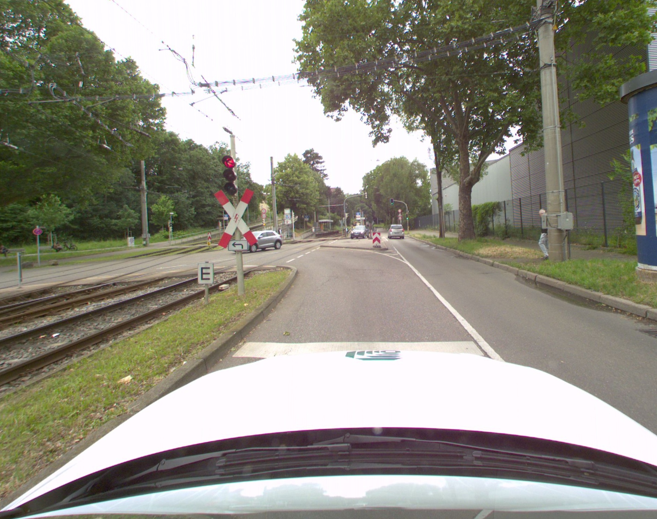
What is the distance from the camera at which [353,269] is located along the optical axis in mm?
11895

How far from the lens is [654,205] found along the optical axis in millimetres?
5912

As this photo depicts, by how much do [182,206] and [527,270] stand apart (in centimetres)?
5948

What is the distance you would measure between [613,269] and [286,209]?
4843 centimetres

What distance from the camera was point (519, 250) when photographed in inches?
525

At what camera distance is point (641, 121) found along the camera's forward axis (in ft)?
19.4

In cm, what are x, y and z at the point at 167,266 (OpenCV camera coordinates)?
(-796, 26, 1825)

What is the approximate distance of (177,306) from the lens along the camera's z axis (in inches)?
325

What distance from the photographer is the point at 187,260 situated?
22.5m

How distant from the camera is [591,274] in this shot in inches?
284

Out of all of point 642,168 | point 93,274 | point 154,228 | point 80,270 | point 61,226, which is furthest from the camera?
point 154,228

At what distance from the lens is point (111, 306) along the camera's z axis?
848 centimetres

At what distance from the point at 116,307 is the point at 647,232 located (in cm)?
1176

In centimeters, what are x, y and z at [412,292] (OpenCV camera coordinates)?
(194, 72, 755)

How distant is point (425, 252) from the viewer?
60.8ft

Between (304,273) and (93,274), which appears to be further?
(93,274)

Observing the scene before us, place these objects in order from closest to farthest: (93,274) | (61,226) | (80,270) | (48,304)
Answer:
1. (48,304)
2. (93,274)
3. (80,270)
4. (61,226)

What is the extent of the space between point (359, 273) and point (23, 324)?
25.6 feet

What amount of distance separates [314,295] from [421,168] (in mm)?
70698

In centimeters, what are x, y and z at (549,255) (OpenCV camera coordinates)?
(696, -10, 988)

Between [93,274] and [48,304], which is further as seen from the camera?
[93,274]

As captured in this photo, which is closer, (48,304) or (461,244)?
(48,304)

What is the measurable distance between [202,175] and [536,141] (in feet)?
215
